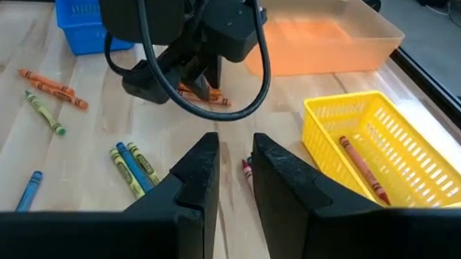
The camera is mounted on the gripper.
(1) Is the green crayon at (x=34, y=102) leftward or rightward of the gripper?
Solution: left
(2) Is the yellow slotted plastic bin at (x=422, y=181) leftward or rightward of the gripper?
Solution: right
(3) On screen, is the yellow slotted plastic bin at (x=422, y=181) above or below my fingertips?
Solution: below
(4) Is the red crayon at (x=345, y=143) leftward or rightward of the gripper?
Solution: right
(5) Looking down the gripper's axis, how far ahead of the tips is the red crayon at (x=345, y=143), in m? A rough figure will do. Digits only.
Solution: 0.23
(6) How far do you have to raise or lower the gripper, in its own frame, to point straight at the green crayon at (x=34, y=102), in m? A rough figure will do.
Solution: 0.08 down
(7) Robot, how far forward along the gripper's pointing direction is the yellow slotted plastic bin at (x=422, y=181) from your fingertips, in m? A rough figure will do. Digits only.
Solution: 0.17
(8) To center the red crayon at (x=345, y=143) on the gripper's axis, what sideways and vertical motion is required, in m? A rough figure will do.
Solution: 0.15 right, 0.12 down
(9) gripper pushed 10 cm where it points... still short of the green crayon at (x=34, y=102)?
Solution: yes
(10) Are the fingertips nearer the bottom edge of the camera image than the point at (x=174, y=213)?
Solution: no
